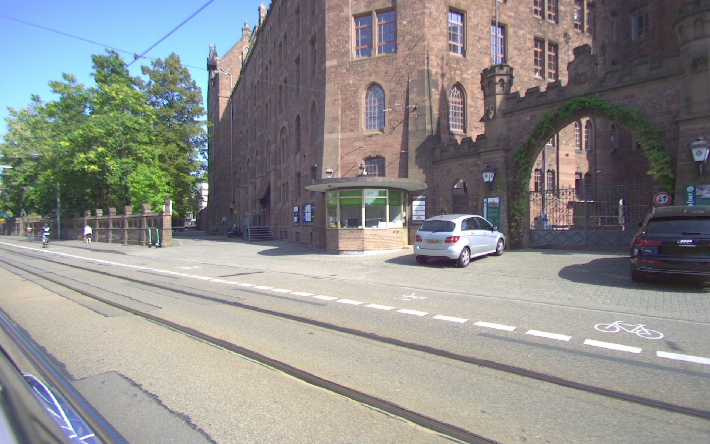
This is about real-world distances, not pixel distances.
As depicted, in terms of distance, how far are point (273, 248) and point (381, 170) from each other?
26.6ft

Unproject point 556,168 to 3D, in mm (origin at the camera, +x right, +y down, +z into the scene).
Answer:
(12941, -3180, 23043)

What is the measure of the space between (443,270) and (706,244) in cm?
583

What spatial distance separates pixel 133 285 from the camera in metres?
9.66

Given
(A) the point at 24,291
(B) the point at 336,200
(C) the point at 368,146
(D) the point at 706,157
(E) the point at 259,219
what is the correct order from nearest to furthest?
(A) the point at 24,291 < (D) the point at 706,157 < (B) the point at 336,200 < (C) the point at 368,146 < (E) the point at 259,219

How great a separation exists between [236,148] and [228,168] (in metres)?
5.57

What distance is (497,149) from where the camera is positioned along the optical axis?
15.2m

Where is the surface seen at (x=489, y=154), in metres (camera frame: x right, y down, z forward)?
(5.93, -2.71, 15.59)

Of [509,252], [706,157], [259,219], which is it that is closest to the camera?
[706,157]

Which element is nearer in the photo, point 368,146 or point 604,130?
point 368,146

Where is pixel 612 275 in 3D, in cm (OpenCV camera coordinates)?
(663, 134, 929)

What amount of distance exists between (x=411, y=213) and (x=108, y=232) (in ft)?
86.6

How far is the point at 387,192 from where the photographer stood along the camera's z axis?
52.8ft

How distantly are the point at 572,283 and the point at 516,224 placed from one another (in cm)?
661

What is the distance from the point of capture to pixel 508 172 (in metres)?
15.3

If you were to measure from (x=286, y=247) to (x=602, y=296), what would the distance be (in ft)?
58.7

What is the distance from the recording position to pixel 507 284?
8.88 metres

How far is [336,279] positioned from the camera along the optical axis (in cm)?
1061

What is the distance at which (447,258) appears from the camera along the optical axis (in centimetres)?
1146

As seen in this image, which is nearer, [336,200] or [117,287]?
[117,287]

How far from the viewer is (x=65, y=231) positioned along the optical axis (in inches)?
1565

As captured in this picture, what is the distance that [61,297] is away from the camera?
7951mm
